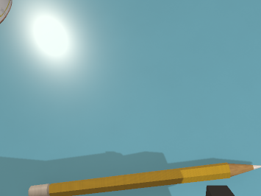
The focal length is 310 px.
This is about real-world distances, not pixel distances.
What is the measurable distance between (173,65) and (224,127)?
53 millimetres

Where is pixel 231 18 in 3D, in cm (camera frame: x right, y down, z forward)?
(6.8, -5.4, 22.0)

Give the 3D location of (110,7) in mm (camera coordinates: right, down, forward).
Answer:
(-15, -69, 242)

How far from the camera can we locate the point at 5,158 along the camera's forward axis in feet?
0.655

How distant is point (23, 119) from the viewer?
21.0 cm

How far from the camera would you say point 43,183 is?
0.616 feet

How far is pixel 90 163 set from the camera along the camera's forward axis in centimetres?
18.9

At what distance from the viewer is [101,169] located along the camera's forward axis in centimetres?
18.6

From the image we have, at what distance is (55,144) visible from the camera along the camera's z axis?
0.198m

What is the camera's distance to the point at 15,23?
0.252 meters

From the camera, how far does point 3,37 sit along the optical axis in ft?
0.810

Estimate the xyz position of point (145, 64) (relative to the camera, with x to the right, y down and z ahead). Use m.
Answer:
(0.010, -0.023, 0.214)

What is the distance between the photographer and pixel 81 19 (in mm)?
242
